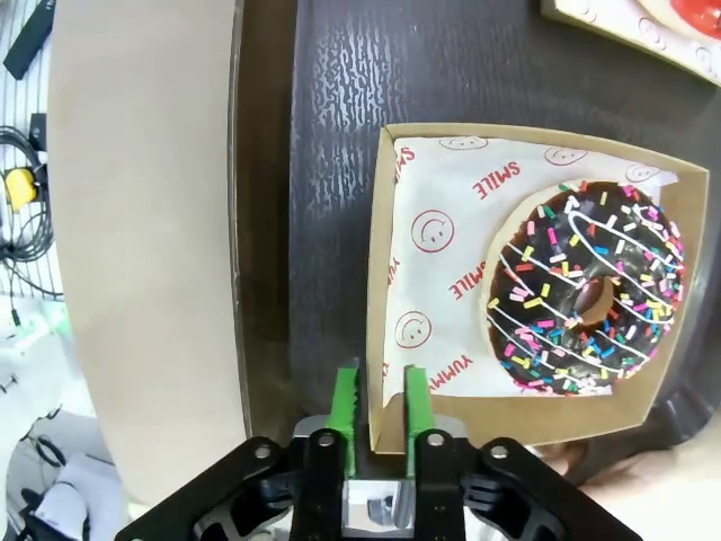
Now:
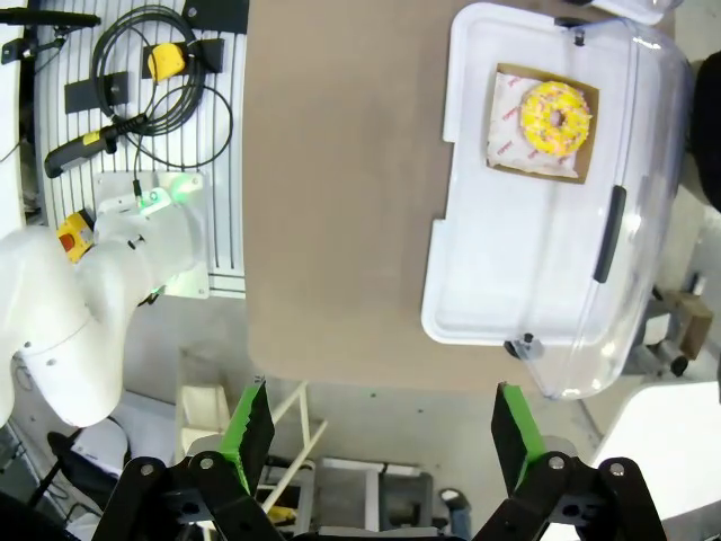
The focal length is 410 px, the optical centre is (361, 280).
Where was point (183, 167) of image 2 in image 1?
[54, 294]
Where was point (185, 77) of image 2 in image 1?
[40, 203]
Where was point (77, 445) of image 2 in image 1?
[39, 510]
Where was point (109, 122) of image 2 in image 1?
out of view
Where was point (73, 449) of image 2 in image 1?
[36, 514]
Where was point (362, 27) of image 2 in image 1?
[150, 165]
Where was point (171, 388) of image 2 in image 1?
hidden
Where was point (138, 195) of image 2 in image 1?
[17, 324]
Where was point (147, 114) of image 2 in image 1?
[13, 242]
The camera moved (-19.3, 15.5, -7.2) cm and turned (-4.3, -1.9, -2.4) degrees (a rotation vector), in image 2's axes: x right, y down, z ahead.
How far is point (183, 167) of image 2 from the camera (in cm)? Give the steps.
Same point in image 1: (54, 294)
Lens distortion: too large to triangulate
Depth: about 64.2 cm
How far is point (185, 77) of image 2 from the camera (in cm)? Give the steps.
Same point in image 1: (40, 203)
Lens distortion: too large to triangulate
Depth: about 57.1 cm
